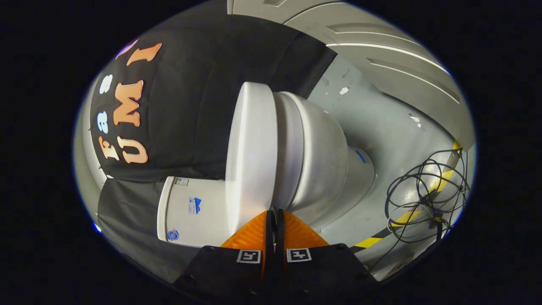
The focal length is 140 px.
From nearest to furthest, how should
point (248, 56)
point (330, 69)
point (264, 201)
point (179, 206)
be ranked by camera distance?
point (264, 201) → point (179, 206) → point (248, 56) → point (330, 69)

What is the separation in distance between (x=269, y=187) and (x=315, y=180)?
5.4cm

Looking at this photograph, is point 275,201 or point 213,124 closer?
point 275,201

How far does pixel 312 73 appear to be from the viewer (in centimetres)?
96.1

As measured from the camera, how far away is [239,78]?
0.82 m

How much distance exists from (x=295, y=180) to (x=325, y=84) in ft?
3.63

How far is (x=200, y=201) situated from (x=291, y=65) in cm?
119.5

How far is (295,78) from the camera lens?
95.9cm

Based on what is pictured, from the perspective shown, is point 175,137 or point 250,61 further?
point 175,137

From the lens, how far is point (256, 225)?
4.48 inches

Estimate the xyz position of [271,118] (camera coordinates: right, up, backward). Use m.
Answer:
(-0.004, 0.046, -0.146)

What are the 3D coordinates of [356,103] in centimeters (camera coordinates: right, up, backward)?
(49.4, 35.4, -65.7)

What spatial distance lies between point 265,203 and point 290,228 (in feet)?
0.14

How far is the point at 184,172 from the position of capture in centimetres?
125.2

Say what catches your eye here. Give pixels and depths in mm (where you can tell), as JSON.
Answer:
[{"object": "grey panelled door", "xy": [381, 55]}, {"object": "tank", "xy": [191, 212], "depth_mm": 411}, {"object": "seat", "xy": [288, 156], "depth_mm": 144}, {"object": "grey floor", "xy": [381, 127], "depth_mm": 514}, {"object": "bowl", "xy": [321, 161]}]

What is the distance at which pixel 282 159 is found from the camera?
143 millimetres

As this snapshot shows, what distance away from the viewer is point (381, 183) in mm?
465

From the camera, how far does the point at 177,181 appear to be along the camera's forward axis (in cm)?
51.1
